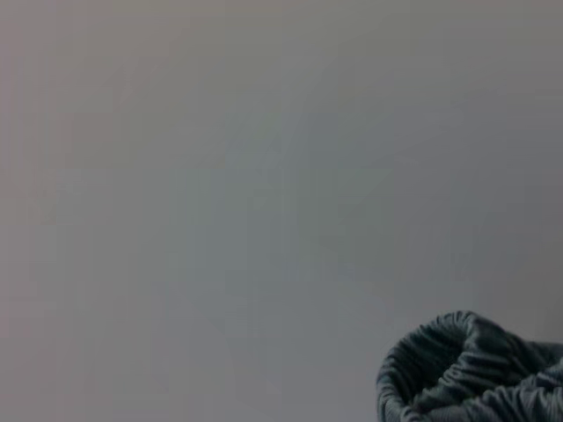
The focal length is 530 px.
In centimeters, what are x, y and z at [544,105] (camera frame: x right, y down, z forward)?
(12.6, -5.2, 26.4)

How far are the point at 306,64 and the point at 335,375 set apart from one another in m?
0.23

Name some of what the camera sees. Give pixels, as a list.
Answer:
- puckered elastic waistband (466, 370)

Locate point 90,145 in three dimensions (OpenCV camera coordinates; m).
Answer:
(-0.125, -0.042, 0.340)

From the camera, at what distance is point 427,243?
12.31 inches

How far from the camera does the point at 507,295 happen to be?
0.32 metres

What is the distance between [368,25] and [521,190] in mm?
118

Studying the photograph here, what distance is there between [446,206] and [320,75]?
0.10 m

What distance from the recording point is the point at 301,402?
0.41m

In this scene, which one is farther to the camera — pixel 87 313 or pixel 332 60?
pixel 87 313

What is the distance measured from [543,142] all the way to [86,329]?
33.3 cm

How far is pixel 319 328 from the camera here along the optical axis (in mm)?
373

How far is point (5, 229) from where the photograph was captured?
37.4 cm

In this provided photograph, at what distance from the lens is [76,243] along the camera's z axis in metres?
0.37

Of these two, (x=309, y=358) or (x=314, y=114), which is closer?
(x=314, y=114)

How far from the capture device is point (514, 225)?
0.969 ft

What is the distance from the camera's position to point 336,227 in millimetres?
319
